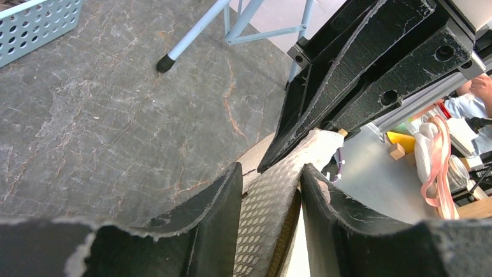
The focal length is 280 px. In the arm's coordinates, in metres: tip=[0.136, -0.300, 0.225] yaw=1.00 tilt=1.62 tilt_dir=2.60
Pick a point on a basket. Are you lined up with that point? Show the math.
Basket: at (36, 21)
Going straight down, the gripper lands at: (154, 271)
Error right in the picture ≈ -0.200 m
Error up in the picture ≈ 0.196 m
Picture right, in the arm's axes = (cos(yaw), sin(yaw)) = (cos(1.00), sin(1.00)) = (0.540, 0.841)
Picture up, in the arm's axes = (-sin(yaw), cos(yaw)) = (-0.841, 0.540)
Move = error right * picture right + error up * picture up = -0.200 * (0.540, 0.841) + 0.196 * (-0.841, 0.540) = (-0.273, -0.062) m
Goal = tip + move = (0.136, -0.300) + (-0.273, -0.062) = (-0.137, -0.362) m
Length of the move = sqrt((-0.273)^2 + (-0.062)^2) = 0.280 m
Lined up (within 0.02 m)? 0.280 >= 0.02, so no
